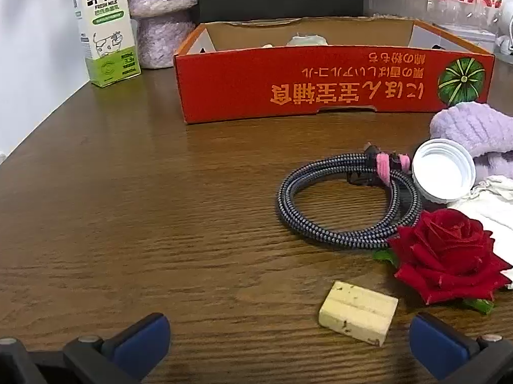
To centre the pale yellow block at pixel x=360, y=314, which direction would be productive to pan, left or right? Right.
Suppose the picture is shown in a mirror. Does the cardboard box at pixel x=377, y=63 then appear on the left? Yes.
